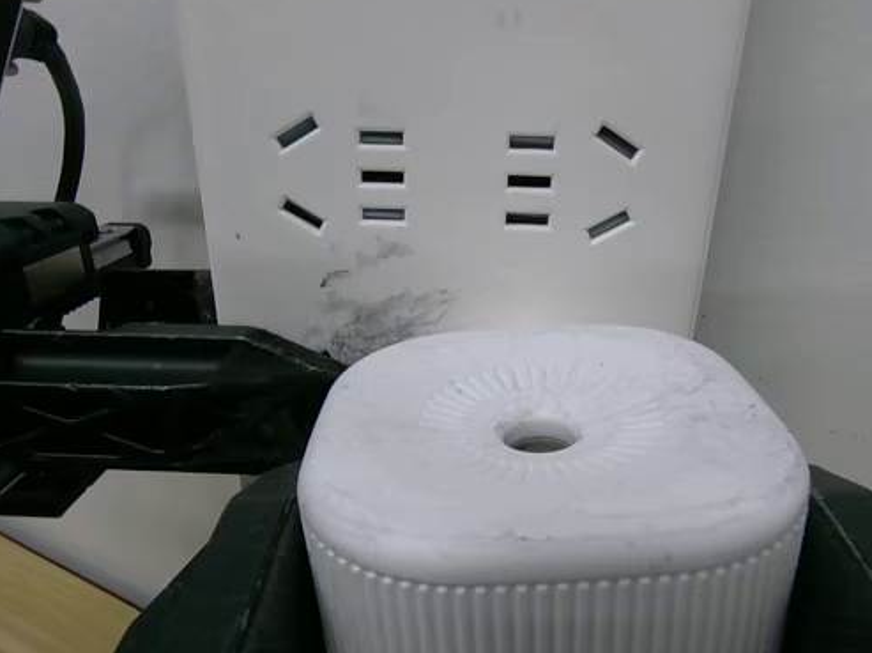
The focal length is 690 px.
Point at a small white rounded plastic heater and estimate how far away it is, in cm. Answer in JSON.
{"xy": [552, 515], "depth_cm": 6.5}
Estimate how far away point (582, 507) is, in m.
0.066
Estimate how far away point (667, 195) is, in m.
0.111
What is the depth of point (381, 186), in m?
0.113
